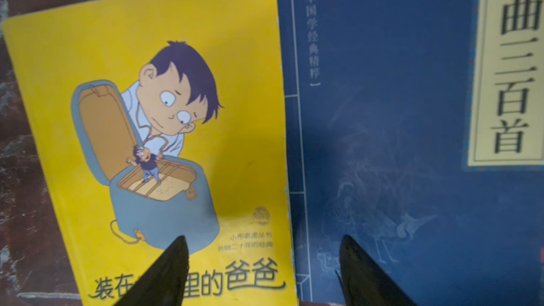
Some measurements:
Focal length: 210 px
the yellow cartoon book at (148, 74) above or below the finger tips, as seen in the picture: Above.
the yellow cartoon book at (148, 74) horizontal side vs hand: Left.
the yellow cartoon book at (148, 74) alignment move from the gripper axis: Left: 6 cm; up: 6 cm.
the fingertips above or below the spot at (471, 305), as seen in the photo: Above.
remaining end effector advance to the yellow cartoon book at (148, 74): 4 cm.
